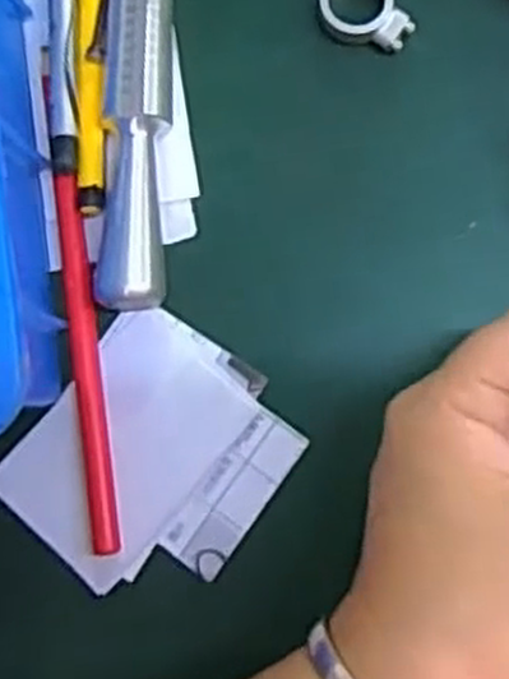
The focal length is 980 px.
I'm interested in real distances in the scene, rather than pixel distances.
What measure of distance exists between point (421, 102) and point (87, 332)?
0.447ft

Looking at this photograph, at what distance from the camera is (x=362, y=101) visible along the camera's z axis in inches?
12.95

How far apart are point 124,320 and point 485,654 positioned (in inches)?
6.21

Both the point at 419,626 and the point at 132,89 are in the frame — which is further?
the point at 132,89

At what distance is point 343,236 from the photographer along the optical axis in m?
0.328

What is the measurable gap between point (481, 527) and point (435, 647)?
29 mm

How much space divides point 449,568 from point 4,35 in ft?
0.725

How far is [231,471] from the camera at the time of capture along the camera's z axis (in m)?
0.322

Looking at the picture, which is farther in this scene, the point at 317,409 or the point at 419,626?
the point at 317,409

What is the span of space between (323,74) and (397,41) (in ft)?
0.092

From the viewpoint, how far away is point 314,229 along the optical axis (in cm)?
32.8

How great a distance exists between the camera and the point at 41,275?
32.5 cm

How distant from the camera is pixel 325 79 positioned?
331 millimetres

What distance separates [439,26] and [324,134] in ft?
0.181

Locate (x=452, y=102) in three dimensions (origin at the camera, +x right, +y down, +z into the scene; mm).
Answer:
(68, -81, 325)

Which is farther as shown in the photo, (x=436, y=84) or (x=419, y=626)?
(x=436, y=84)

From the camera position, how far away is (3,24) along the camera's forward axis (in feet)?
1.053

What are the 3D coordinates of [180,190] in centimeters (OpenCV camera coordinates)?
(-2.5, -5.1, 33.3)

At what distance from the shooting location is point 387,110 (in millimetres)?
328

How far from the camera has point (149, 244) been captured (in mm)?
317

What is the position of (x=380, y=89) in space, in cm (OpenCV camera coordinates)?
(4.4, -8.6, 32.8)
